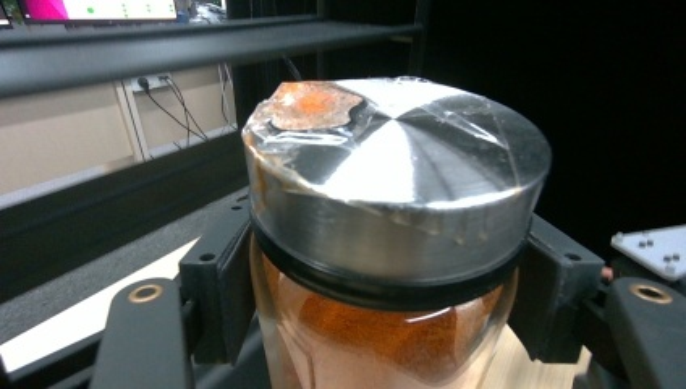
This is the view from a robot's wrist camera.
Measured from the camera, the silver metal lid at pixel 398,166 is 6.1cm away.
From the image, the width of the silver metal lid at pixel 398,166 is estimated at 5.3cm.
